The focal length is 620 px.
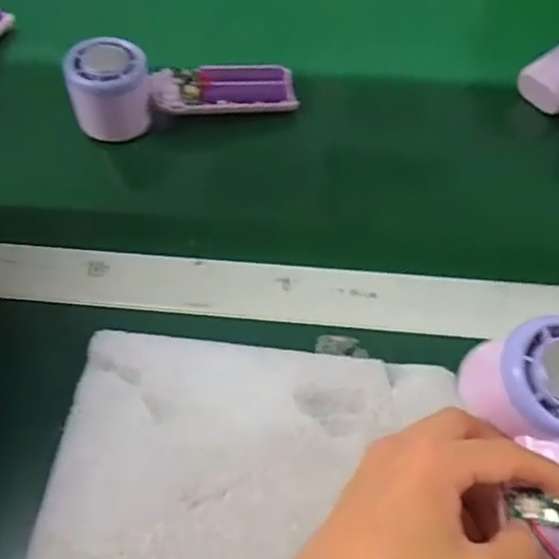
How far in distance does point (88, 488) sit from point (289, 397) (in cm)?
11.5

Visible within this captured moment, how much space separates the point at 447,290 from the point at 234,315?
0.441 ft

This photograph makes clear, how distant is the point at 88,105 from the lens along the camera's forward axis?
451 millimetres

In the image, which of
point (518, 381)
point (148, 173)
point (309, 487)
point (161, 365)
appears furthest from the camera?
point (148, 173)

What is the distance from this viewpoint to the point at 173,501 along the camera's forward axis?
316 millimetres

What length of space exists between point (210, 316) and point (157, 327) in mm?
32

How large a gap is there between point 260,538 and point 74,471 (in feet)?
0.338

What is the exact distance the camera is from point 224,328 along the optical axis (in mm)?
374

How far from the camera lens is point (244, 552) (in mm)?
298

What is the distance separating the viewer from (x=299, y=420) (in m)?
0.338

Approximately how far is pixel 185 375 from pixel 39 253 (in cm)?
14.1

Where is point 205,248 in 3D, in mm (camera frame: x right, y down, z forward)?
(-74, -31, 623)

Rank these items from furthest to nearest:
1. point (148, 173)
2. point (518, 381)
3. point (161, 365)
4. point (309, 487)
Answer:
1. point (148, 173)
2. point (161, 365)
3. point (309, 487)
4. point (518, 381)

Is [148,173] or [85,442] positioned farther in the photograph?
[148,173]

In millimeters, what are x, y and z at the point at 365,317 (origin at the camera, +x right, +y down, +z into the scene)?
(53, 23, 383)

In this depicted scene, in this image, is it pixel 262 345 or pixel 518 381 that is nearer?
pixel 518 381

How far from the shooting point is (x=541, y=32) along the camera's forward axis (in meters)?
0.786

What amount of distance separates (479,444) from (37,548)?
0.706ft

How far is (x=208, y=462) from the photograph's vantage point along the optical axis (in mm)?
326

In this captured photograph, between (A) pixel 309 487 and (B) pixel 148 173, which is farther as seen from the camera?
(B) pixel 148 173

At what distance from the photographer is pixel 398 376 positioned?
0.349m

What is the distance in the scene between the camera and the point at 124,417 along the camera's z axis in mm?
336

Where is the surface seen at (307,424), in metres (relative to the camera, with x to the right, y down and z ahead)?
(0.015, 0.079, 0.336)
